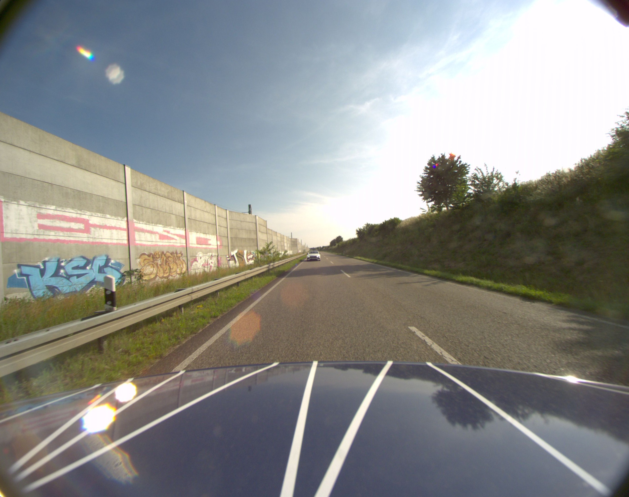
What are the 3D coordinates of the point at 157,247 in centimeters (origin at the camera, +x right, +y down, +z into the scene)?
(-994, -21, 1385)

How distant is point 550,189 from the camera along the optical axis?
13.5m

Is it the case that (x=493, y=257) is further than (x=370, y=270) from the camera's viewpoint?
No

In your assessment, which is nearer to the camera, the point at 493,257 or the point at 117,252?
the point at 117,252

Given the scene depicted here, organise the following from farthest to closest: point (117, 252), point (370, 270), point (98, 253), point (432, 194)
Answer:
point (432, 194)
point (370, 270)
point (117, 252)
point (98, 253)

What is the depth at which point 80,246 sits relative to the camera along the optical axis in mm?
9476

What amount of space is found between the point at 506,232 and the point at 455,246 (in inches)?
165

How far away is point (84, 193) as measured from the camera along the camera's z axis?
32.0 feet

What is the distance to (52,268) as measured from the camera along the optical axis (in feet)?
27.7

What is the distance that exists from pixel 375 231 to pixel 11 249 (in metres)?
48.8

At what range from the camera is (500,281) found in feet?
33.2

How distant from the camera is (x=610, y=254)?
7796mm

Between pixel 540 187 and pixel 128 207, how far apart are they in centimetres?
2551

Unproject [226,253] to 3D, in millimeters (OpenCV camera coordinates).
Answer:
(-9543, 245, 23664)

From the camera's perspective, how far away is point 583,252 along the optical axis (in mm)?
8619

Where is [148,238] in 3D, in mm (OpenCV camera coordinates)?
(-9990, -754, 13168)

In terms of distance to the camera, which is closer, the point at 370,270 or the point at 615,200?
the point at 615,200

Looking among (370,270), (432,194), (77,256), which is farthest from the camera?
(432,194)

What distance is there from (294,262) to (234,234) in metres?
7.69

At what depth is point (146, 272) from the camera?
42.3ft

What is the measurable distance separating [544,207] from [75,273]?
24.0m

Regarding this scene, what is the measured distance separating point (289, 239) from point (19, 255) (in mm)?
63569

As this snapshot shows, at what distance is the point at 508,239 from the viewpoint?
12913 millimetres
